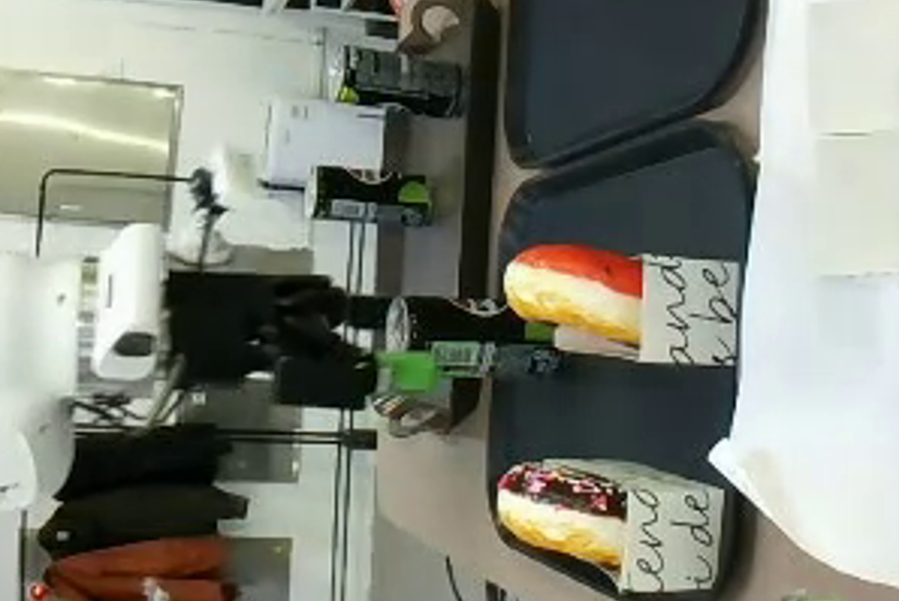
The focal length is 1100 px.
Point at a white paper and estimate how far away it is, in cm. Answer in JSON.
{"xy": [686, 321], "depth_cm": 49.2}
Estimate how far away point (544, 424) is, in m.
0.70
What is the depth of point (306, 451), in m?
3.07
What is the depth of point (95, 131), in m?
3.06
